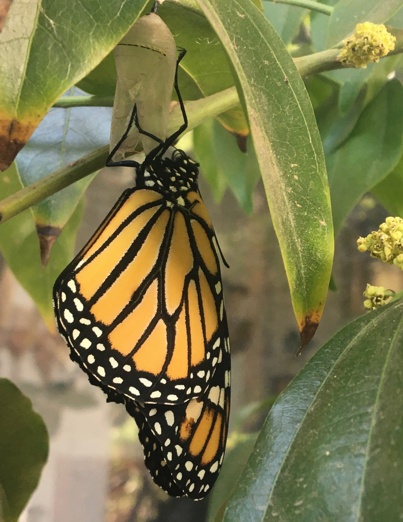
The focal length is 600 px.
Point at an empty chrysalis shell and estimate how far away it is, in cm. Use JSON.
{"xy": [143, 83], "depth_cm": 9.0}
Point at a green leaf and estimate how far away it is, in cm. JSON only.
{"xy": [58, 154], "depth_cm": 13.0}
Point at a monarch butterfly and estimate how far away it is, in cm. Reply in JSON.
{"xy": [156, 319], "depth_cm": 10.5}
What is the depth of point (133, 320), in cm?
10.4
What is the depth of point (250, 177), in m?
0.156
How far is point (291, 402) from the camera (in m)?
0.089
